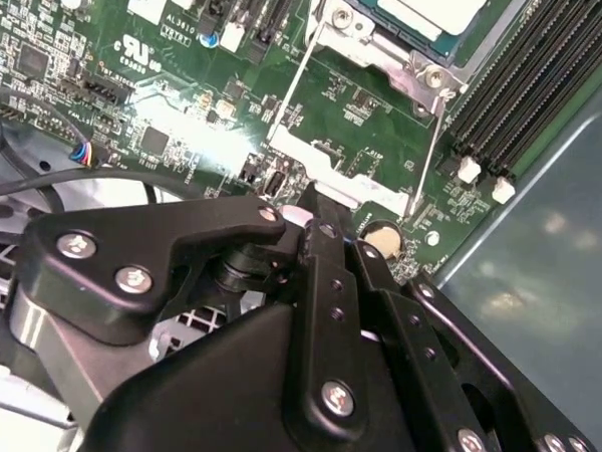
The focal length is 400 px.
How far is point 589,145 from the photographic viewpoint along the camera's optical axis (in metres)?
0.17

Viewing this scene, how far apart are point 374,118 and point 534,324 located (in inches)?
4.28

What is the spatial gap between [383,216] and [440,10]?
9.5 centimetres

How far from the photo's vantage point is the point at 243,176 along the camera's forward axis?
0.19 meters

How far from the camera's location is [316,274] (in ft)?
0.32

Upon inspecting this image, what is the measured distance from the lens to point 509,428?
91 mm

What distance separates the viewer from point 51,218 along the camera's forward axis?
7.3cm

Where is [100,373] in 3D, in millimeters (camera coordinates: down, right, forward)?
(24, -32, 63)

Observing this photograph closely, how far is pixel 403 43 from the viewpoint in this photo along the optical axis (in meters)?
0.16

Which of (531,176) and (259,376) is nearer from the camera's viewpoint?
(259,376)

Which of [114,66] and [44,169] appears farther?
[44,169]

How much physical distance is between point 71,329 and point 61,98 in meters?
0.15

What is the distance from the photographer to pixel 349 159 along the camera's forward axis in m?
0.19

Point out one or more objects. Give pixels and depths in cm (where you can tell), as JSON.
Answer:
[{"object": "pale silvery square", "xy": [432, 6], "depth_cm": 15.4}, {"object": "thin wire lever", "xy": [431, 146]}]

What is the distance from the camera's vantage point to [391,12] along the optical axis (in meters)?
0.16

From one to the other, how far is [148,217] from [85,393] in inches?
1.55

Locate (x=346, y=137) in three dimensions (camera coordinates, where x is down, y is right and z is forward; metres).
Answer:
(-0.042, 0.021, 0.187)
